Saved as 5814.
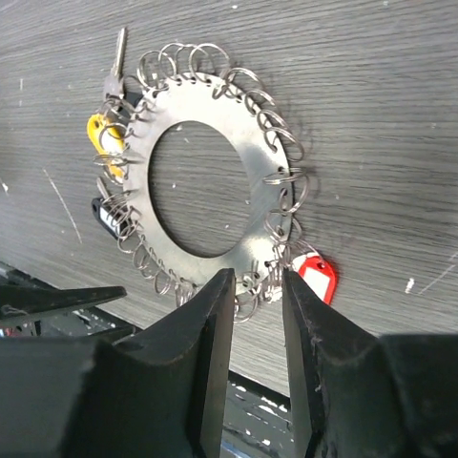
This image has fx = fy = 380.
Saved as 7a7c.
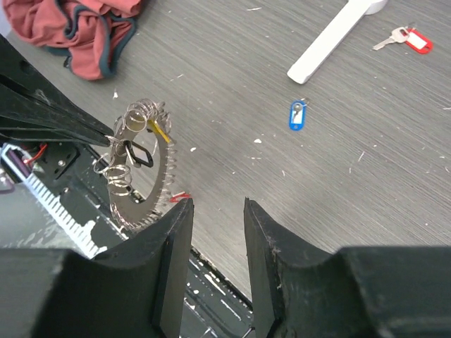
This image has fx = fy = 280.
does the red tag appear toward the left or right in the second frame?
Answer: right
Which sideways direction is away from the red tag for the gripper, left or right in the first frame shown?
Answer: left
